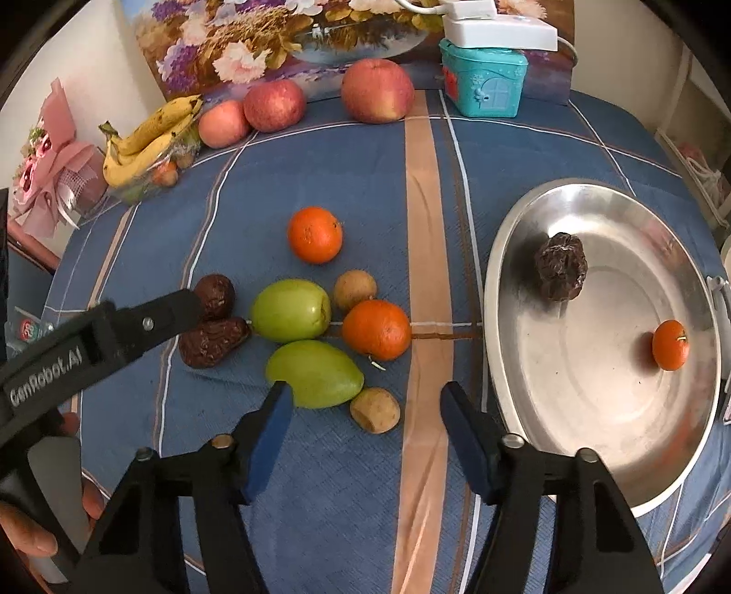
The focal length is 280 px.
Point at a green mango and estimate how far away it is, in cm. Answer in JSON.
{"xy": [323, 378], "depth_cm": 13.6}
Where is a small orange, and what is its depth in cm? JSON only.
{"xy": [377, 328], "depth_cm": 14.0}
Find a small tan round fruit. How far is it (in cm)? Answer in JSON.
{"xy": [374, 409], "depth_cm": 13.6}
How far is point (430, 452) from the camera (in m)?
0.139
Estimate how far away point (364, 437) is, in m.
0.149
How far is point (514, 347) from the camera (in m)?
0.142
